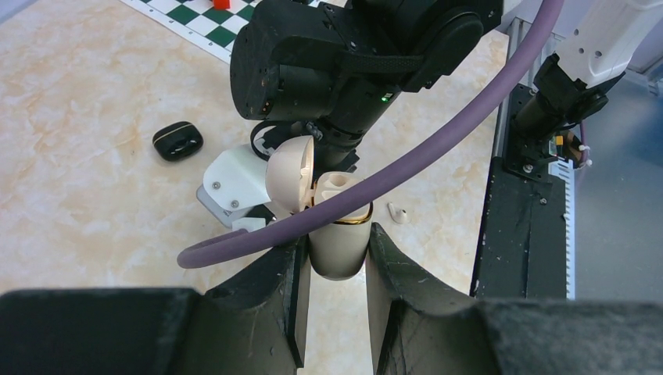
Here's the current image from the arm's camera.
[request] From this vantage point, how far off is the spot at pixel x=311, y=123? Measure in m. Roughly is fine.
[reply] Around 0.27 m.
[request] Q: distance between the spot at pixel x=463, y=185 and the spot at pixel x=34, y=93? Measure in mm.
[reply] Straight line: 569 mm.
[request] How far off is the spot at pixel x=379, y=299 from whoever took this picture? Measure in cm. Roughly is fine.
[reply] It's 8 cm away.
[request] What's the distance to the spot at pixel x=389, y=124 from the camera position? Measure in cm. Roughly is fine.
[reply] It's about 50 cm away.
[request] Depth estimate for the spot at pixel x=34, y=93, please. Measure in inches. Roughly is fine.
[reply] About 16 in.
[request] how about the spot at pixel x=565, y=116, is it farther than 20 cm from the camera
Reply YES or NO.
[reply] YES.
